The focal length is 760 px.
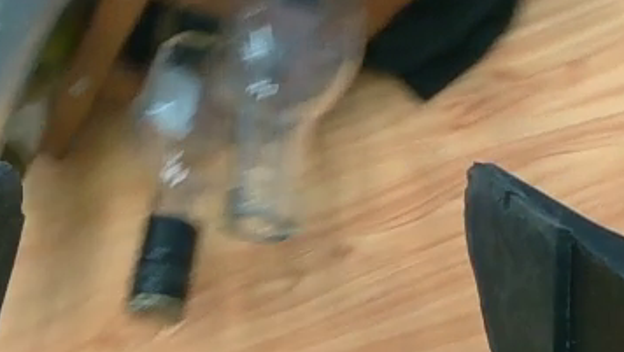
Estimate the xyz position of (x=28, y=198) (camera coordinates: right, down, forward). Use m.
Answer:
(-0.197, 0.015, 0.519)

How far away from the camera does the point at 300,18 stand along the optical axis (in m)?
0.311

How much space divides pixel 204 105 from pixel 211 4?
2.13 inches

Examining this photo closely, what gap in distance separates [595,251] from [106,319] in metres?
0.395

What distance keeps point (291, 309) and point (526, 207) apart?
1.026ft

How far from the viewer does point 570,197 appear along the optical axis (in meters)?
0.401

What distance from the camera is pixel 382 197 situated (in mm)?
435

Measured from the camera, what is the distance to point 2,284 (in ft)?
0.457

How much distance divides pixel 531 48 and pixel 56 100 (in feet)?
0.931

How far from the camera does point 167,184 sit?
37.4cm

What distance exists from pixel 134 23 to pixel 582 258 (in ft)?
1.025

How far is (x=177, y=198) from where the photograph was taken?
0.369 m

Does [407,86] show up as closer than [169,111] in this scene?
No

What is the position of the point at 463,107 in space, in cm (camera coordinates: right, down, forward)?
(8.8, -4.1, 44.6)

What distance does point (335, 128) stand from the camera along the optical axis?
468 mm

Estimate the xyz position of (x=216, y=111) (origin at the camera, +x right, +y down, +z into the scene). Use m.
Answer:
(-0.049, -0.034, 0.384)

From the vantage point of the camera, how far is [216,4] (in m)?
0.361

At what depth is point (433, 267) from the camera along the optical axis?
0.407 metres

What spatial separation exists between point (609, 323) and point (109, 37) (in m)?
0.332
